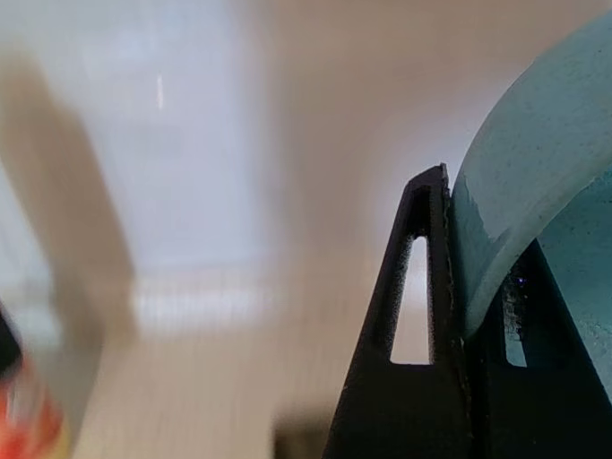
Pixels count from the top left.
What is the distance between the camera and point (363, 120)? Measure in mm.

around 458mm

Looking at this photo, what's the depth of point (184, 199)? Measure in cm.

around 49.9cm

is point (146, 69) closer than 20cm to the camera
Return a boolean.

false

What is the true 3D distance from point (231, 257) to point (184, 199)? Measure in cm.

around 6.7cm

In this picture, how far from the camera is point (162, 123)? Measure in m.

around 0.458m

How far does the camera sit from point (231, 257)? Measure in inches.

around 20.8in

